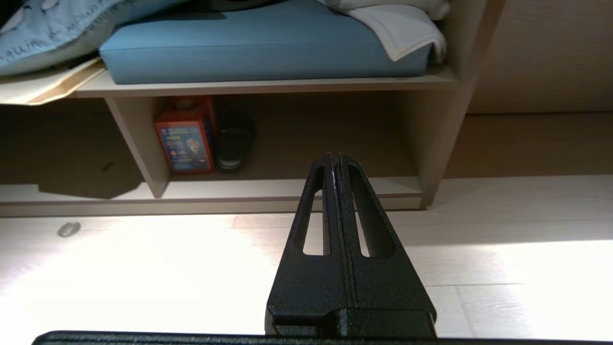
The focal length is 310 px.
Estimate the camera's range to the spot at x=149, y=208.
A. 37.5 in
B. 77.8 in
A.

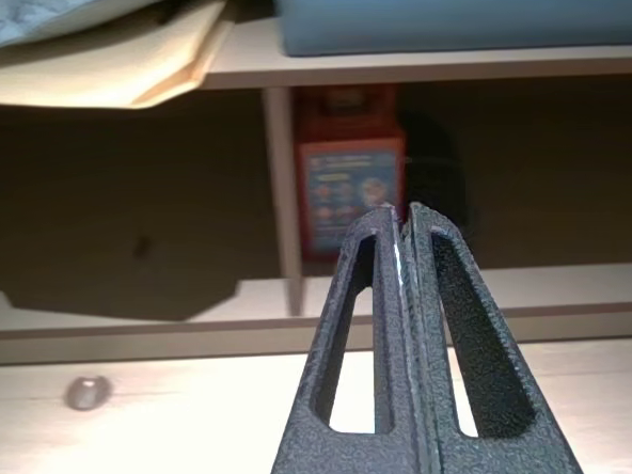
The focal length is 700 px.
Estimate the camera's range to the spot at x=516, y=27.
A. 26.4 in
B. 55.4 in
A.

